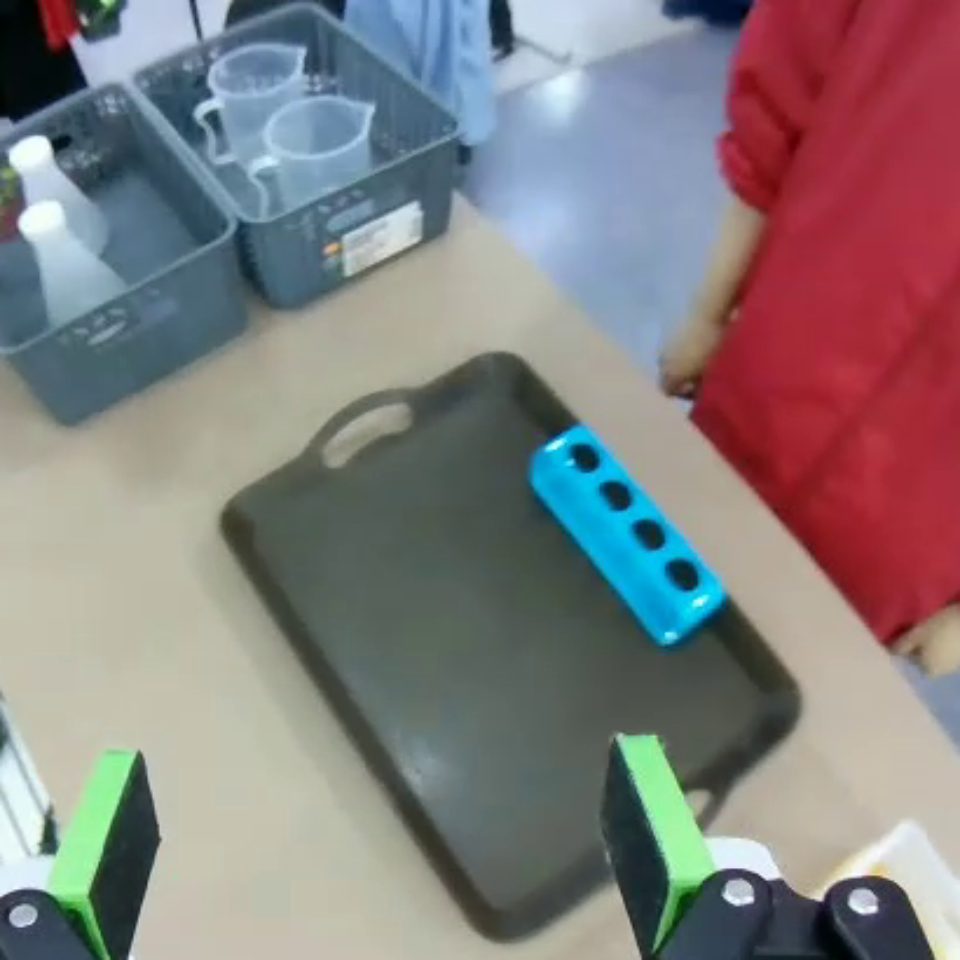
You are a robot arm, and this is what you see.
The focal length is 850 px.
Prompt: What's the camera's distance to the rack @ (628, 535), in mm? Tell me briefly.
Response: The depth of the rack @ (628, 535) is 580mm.

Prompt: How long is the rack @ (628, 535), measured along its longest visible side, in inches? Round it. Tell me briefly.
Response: The estimate for the length of the rack @ (628, 535) is 7in.

